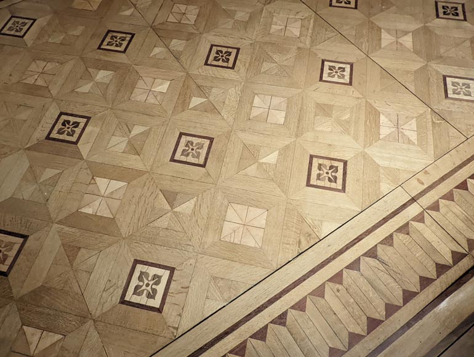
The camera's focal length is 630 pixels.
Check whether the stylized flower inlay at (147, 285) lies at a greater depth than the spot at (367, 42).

No

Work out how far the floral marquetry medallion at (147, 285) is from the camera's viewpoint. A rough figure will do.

1.8 metres

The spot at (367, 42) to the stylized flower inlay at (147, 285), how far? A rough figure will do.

1.2 metres

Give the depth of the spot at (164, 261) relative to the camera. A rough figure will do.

1.8 metres

